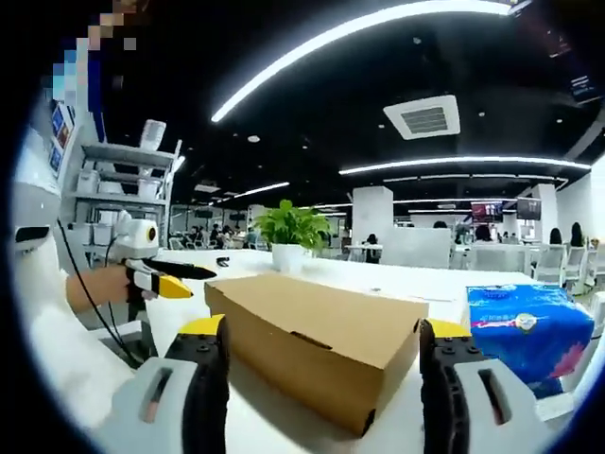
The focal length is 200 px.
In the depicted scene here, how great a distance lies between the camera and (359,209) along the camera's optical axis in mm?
5965

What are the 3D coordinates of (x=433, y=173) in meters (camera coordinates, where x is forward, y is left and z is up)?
(4.345, -2.919, 1.454)

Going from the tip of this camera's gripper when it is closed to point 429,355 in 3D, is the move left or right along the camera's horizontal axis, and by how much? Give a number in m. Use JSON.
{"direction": "right", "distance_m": 0.043}

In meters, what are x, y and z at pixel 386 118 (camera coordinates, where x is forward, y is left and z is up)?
(2.469, -0.980, 1.636)

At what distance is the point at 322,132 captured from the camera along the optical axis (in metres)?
3.054

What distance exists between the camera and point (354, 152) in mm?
3678

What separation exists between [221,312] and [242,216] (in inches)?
234.64

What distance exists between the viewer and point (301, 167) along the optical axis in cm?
455.7

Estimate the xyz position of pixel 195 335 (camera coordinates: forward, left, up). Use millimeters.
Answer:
(77, 64, -54)

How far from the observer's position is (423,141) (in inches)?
112.48

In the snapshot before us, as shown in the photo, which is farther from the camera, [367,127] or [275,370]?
[367,127]

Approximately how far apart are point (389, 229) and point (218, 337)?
4.377 feet

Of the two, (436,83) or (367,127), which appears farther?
(367,127)

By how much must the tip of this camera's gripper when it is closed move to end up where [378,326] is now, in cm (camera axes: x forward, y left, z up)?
(2.9, -4.2, -3.0)

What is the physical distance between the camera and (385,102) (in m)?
2.110

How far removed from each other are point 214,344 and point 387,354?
108 mm

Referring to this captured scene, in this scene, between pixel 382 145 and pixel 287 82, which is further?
pixel 382 145

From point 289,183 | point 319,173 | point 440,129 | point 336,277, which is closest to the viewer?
point 336,277

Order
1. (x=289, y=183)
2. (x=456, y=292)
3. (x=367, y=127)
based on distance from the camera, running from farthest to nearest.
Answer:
(x=289, y=183) > (x=367, y=127) > (x=456, y=292)

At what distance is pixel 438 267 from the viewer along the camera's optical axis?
40.18 inches

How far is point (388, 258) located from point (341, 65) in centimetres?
200.3

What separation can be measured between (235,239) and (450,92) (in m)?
5.794

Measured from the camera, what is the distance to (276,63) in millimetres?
1423

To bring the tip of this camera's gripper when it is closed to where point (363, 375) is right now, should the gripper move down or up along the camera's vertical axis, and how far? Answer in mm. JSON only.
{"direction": "down", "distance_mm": 40}

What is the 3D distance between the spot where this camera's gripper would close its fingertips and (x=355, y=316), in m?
0.070

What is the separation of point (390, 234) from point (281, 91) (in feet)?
7.138

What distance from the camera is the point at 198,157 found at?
3.738 metres
